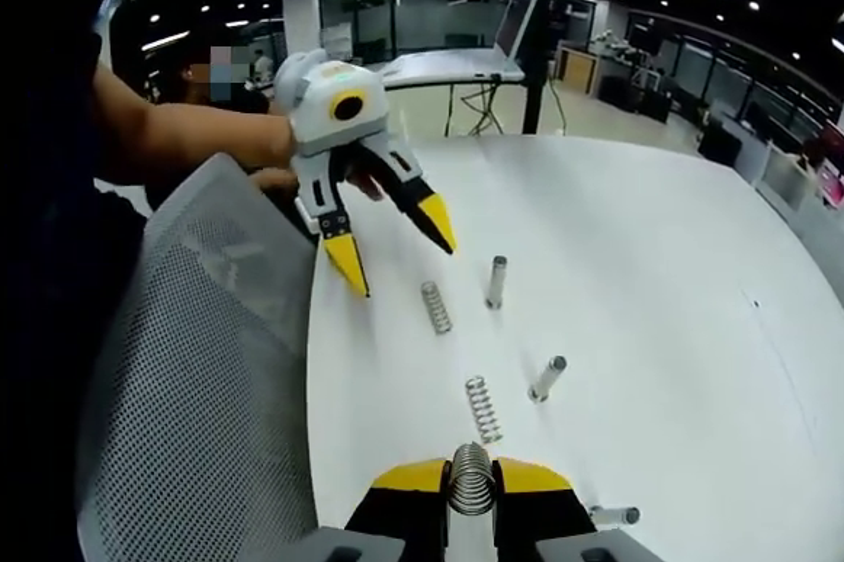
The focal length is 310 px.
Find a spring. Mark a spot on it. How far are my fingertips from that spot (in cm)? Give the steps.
Where the fingertips would meet: at (470, 470), depth ≈ 12.5 cm
Spring: at (480, 397), depth ≈ 23.9 cm
Forward = object depth - fingertip depth = 23.9 - 12.5 = 11.4 cm
Right of the fingertips ≈ 1.1 cm
Down from the fingertips ≈ -0.8 cm
Straight-line distance = √(forward² + right² + down²) = √(11.4² + 1.1² + (-0.8)²) = 11.5 cm
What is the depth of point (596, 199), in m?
0.406
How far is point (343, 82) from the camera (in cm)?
14.6
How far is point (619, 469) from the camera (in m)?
0.203
